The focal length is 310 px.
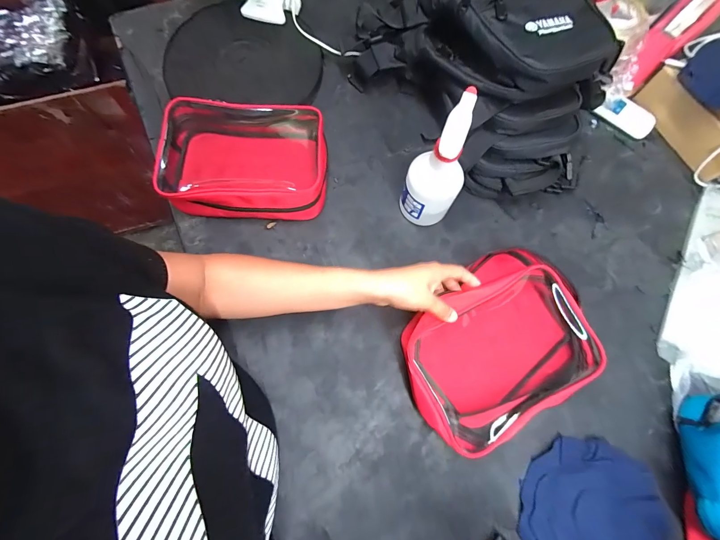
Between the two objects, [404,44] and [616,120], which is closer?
[404,44]

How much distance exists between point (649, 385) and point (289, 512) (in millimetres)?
520

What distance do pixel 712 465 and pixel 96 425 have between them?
595mm

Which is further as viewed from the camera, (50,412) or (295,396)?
(295,396)

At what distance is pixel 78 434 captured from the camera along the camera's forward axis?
160mm

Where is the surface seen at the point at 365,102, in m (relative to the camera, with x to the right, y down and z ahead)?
(0.011, -0.317, 0.584)

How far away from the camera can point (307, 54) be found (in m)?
0.572

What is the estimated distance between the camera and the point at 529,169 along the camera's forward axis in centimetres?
46.5

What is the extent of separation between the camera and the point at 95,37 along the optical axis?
1028 mm

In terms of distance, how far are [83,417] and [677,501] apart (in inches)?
24.82

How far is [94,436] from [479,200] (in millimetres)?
541

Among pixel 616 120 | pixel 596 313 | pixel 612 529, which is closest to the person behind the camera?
pixel 612 529

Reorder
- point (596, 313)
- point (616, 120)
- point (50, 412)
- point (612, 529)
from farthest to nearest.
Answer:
point (616, 120) > point (596, 313) > point (612, 529) > point (50, 412)

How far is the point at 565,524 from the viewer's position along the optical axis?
371 millimetres

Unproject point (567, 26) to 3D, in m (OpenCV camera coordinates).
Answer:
(0.266, -0.313, 0.396)

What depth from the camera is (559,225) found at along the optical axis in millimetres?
515

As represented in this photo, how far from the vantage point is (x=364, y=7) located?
1.616 ft

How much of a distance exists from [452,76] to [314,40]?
11.43 inches

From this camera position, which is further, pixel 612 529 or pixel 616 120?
pixel 616 120

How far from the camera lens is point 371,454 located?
398 millimetres

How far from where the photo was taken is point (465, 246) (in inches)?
19.46

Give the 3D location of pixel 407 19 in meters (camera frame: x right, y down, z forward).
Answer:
(0.078, -0.415, 0.511)

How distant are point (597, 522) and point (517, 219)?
1.359ft
